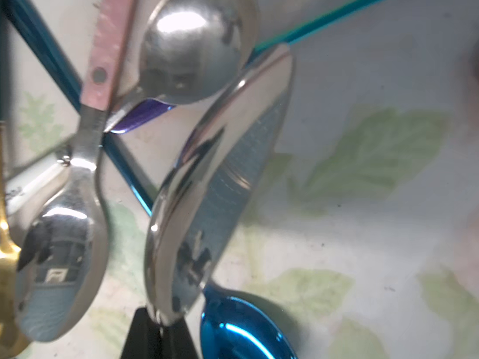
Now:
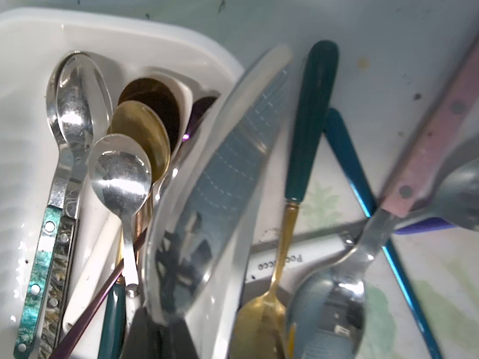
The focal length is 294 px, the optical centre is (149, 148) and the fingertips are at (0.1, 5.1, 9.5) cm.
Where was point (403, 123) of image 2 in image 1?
out of view
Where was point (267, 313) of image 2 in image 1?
[5, 266]
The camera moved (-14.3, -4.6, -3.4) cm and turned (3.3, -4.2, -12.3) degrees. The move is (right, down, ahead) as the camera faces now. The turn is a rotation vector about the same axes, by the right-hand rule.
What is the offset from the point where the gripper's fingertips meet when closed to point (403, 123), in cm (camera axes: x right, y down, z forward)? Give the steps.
In image 1: out of view, so can't triangulate
Estimated depth ≈ 16.4 cm
Right of the camera = (x - centre x) · depth / focal length = (403 - 149) · 16.4 / 294 = 14.2 cm
Down from the camera = (y - centre y) · depth / focal length = (123 - 148) · 16.4 / 294 = -1.4 cm
From the fingertips = (right, down, depth) - fingertips = (14.2, -1.4, 16.4) - (0.1, 5.1, 9.5) = (14.1, -6.5, 6.9) cm
Would closing now pinch that exact spot? no
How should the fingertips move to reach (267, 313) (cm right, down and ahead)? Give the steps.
In image 1: (5, 266)
Lens distortion: small
With the camera's turn undone = (5, 266) rotated by (-3.3, 4.2, 12.3) degrees = (5, 250)
Disparity in x = 5 - 267 = -262 px
Pixels from centre = 5 - 149 = -144 px
Depth = (focal length · move right - pixels from centre · move ahead) / disparity = (294 · (-14.3) - (-144) · (-3.4)) / (-262) = (-4204.2 - 489.6) / (-262) = -4693.8 / (-262) = 17.9 cm
Right of the camera ≈ 7.2 cm
Down from the camera ≈ 9.4 cm
From the fingertips = (right, down, depth) - fingertips = (7.2, 9.4, 17.9) - (0.1, 5.1, 9.5) = (7.1, 4.3, 8.4) cm
Would closing now pinch that exact spot? no
